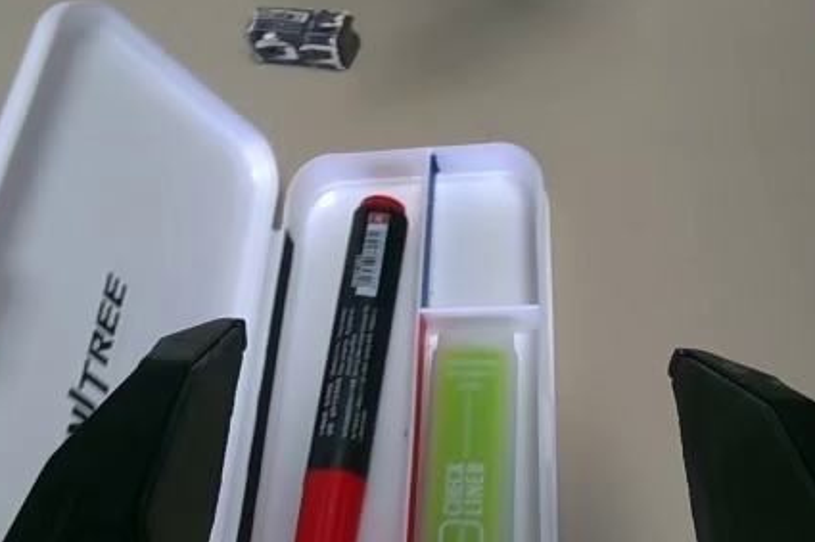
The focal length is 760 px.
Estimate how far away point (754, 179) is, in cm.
24.0
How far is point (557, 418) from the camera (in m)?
0.216
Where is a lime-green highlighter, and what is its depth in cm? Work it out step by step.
Location: (465, 500)
Opposite edges: (421, 490), (513, 496)
Span in the image = √((513 − 421)² + (496 − 490)²) = 92 px
Actual span ≈ 2.4 cm
Depth = focal length × actual span ÷ span in the image = 760 × 2.4 ÷ 92 = 19.8 cm
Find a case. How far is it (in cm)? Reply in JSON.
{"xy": [123, 175], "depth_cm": 20.3}
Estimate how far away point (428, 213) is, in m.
0.242
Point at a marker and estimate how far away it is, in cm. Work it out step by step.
Location: (336, 477)
Opposite edges: (320, 392), (377, 402)
Span in the image = √((377 − 320)² + (402 − 392)²) = 58 px
Actual span ≈ 1.6 cm
Depth = focal length × actual span ÷ span in the image = 760 × 1.6 ÷ 58 = 21.0 cm
